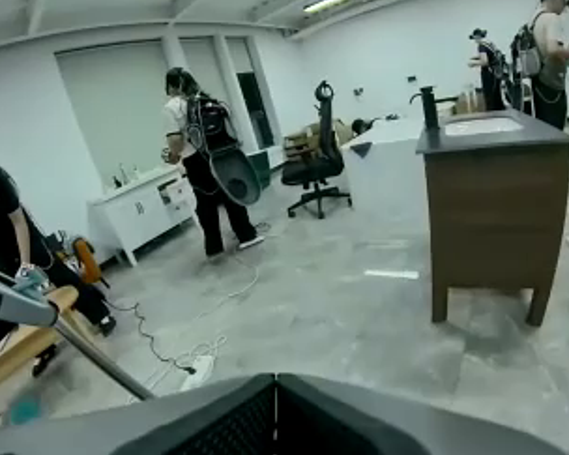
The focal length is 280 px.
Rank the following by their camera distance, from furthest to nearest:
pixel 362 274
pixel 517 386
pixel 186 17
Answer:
pixel 186 17 > pixel 362 274 > pixel 517 386

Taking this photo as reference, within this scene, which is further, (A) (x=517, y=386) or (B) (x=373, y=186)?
(B) (x=373, y=186)

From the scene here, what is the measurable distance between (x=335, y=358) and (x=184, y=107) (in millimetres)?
1895

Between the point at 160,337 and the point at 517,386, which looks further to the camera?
the point at 160,337

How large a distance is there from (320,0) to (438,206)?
4.77 m

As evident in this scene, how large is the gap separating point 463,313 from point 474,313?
0.155ft

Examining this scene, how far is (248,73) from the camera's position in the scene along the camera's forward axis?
15.654 feet

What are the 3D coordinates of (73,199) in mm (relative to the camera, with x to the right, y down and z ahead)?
(-2378, -332, 2730)

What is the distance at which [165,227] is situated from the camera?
3161 mm

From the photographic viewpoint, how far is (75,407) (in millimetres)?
1289

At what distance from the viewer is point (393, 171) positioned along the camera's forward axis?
83.59 inches

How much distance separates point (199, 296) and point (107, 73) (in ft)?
10.45

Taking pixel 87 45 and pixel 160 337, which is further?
pixel 87 45

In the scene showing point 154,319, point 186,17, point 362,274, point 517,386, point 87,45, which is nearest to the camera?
point 517,386

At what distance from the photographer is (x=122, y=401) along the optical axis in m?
1.25

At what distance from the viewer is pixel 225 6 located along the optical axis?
358.8 cm

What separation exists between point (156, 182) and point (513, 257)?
3286 millimetres

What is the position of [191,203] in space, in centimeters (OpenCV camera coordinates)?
(-116.0, -30.8, 341.2)

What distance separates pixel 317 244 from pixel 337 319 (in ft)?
2.85

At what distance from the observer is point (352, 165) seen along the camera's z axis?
2320 mm

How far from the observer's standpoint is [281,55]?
5196 mm

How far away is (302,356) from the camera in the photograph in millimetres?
1194

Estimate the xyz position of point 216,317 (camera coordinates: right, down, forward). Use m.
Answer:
(-0.433, 0.571, 1.707)
